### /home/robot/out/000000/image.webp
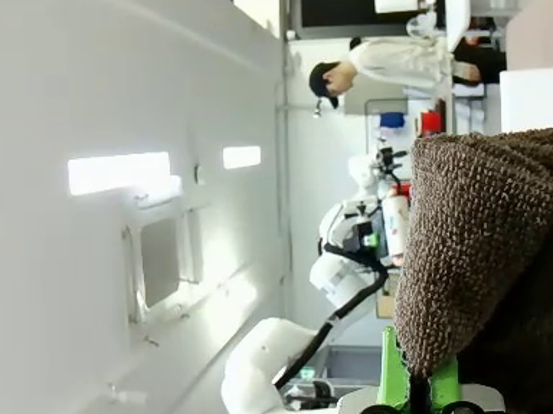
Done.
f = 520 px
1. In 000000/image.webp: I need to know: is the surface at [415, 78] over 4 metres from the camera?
no
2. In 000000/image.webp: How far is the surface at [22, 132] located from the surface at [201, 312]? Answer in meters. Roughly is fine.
My estimate is 2.0 metres.
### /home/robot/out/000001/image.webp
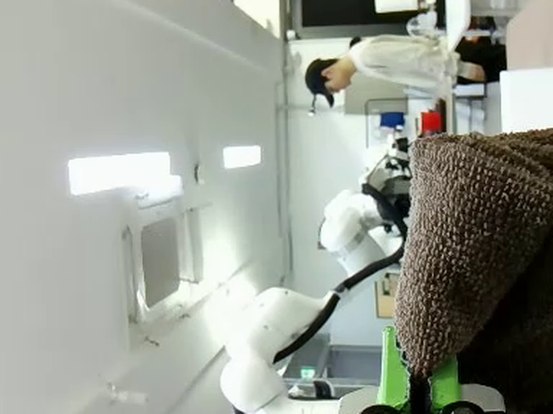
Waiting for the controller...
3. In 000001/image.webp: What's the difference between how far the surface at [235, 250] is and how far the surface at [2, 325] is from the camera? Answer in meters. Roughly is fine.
It's 2.5 metres deeper.
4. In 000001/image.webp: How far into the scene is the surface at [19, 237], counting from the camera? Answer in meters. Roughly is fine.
Approximately 1.9 metres.
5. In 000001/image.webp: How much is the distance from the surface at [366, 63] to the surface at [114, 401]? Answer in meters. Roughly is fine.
approx 2.1 metres
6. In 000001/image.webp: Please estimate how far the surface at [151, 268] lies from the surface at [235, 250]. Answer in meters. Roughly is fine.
1.4 metres or so.
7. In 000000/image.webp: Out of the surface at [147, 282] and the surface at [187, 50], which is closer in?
The nearer one is the surface at [147, 282].
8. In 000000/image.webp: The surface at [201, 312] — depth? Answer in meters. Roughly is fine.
I'd estimate 3.6 metres.
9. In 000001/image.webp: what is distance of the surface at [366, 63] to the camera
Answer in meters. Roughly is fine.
It's about 2.4 metres away.
